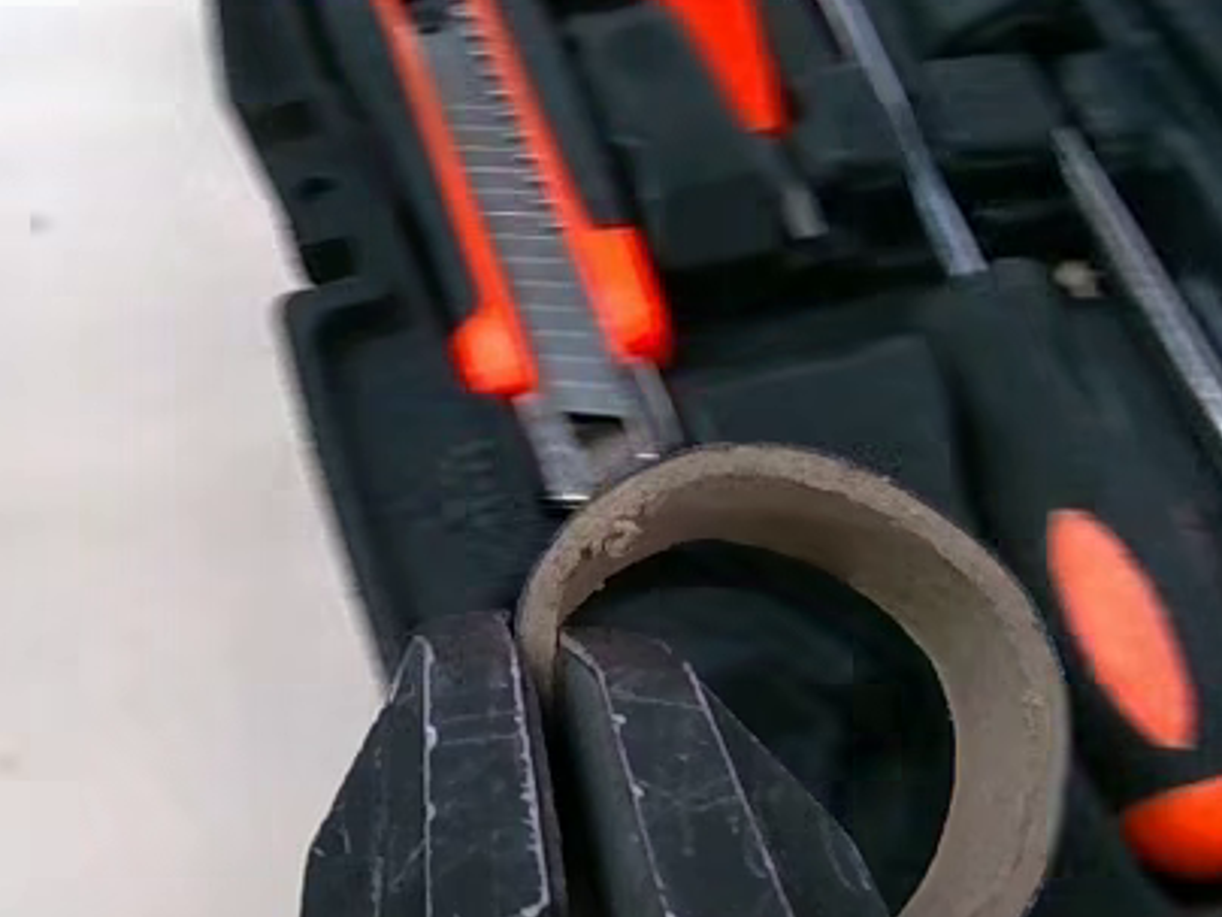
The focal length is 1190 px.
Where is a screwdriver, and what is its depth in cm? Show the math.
Pixel: (548, 289)
Edge pixels: (415, 217), (595, 147)
Span in the image = √((595 − 415)² + (217 − 147)²) = 193 px
Real span ≈ 3.0 cm
Distance = focal length × real span ÷ span in the image = 1190 × 3.0 ÷ 193 = 18.5 cm
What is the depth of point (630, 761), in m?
0.076
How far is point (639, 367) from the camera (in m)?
0.166
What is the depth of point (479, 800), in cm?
7.2
